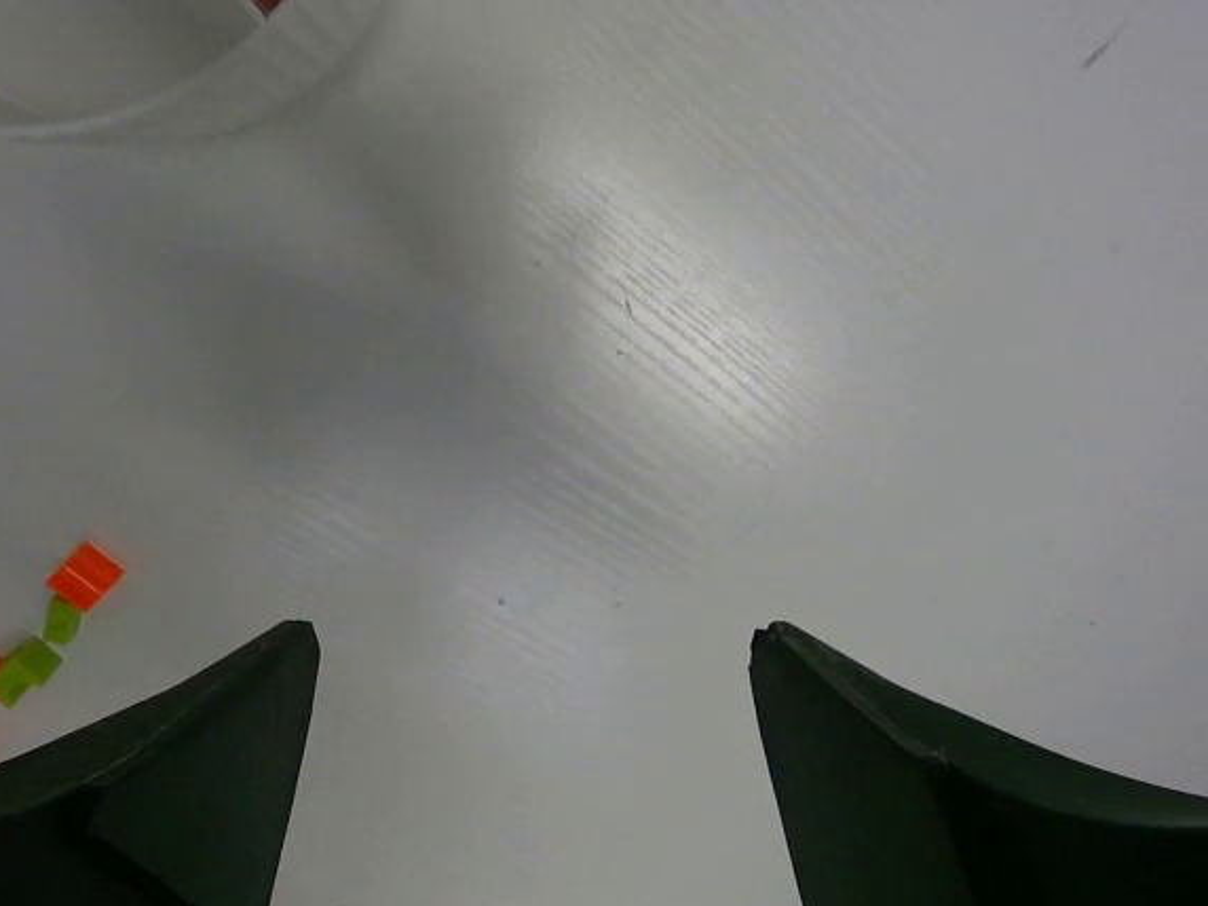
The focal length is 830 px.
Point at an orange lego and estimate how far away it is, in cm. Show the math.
Position in the image: (89, 575)
Endpoints: (62, 599), (106, 555)
Apparent size = √((106 − 62)² + (599 − 555)²) = 62 px
Actual size ≈ 2.0 cm
Depth = focal length × actual size ÷ apparent size = 830 × 2.0 ÷ 62 = 26.8 cm
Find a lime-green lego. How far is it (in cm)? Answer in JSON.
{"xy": [64, 617], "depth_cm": 27.0}
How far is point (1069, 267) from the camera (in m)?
0.261
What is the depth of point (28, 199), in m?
0.229
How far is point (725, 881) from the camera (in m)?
0.350
